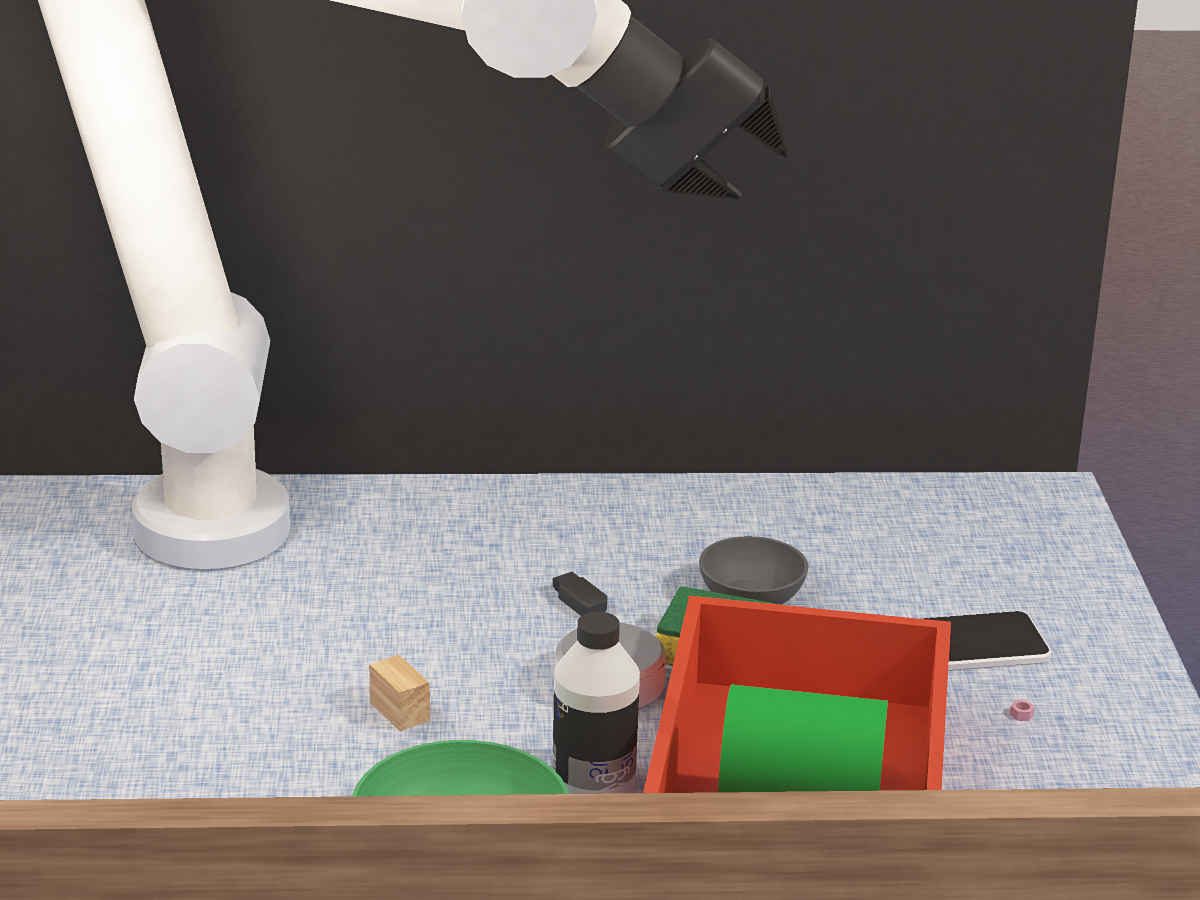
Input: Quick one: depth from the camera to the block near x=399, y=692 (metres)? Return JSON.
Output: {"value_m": 1.88}
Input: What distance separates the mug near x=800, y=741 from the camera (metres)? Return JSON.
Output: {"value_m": 1.73}
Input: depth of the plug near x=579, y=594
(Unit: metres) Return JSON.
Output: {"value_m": 2.05}
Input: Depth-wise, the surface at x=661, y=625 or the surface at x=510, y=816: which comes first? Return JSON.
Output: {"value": "surface at x=510, y=816"}
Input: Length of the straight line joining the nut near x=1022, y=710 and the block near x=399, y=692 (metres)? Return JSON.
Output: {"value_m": 0.48}
